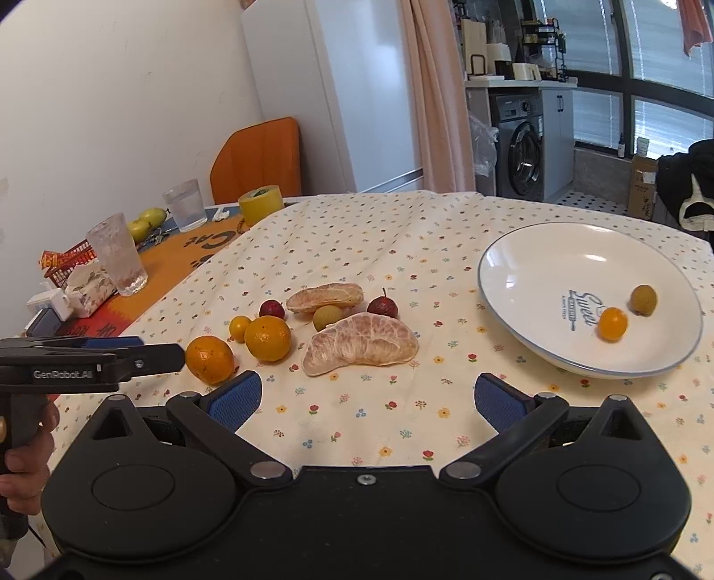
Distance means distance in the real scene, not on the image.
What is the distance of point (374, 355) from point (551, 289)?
173 mm

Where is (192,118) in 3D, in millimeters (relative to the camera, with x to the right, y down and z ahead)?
(-699, -709, 1062)

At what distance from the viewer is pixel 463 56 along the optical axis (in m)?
1.25

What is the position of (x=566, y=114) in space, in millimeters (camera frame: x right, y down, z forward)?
(1430, -1296, 1819)

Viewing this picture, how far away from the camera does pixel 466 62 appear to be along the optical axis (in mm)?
1272

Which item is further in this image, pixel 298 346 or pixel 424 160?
pixel 424 160

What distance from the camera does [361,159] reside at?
101.5 cm

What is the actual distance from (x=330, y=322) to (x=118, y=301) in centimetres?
42.4

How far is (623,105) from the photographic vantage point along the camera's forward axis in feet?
5.30

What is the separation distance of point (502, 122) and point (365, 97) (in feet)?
2.77

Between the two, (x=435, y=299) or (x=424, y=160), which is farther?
(x=424, y=160)

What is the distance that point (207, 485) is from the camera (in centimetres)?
4.8

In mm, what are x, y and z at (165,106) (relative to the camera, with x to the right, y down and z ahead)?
(-787, -736, 967)

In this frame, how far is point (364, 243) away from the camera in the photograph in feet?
1.37

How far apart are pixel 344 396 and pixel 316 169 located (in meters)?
1.04

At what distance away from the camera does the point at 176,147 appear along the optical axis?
1.07 meters

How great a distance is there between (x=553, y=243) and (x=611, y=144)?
2589 mm

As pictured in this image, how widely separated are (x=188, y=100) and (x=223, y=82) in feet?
0.54

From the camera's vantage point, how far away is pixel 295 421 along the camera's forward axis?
0.717 feet

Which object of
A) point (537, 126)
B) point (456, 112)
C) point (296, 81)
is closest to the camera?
point (296, 81)

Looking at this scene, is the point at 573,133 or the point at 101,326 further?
the point at 573,133

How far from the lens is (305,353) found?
25.7 cm

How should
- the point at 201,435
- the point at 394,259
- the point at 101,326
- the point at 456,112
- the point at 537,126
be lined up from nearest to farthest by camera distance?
the point at 201,435, the point at 394,259, the point at 101,326, the point at 456,112, the point at 537,126
